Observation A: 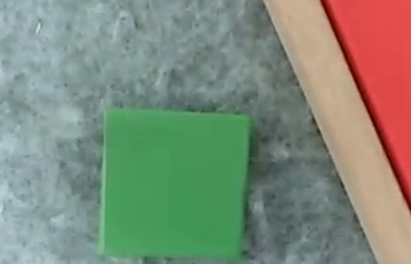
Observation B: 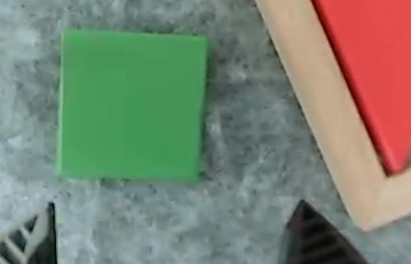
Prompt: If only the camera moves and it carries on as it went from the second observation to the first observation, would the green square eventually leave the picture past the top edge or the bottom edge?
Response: The bottom edge

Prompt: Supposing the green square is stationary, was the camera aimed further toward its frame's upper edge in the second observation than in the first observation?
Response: No

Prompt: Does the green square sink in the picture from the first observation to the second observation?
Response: No

